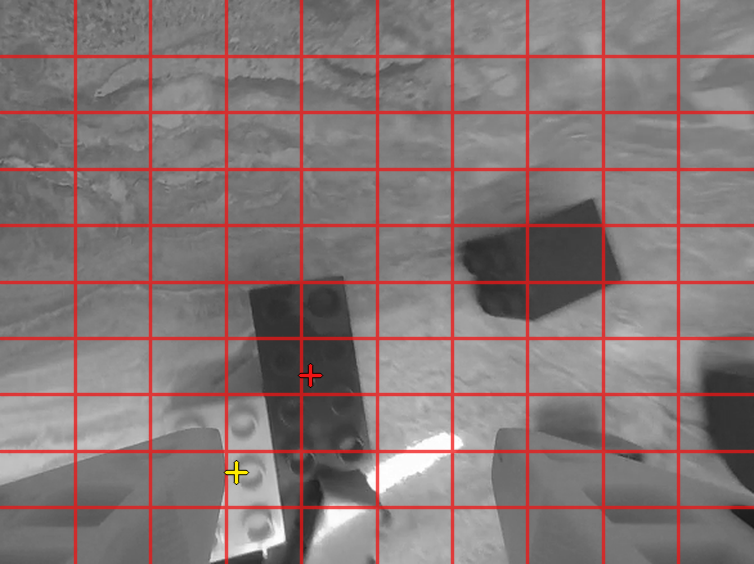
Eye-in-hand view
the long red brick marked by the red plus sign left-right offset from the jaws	0.6 in to the left
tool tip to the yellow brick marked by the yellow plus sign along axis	1.7 in
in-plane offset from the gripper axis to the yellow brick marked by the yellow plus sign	1.5 in to the left and 2.1 in down
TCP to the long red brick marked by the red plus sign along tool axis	2.5 in
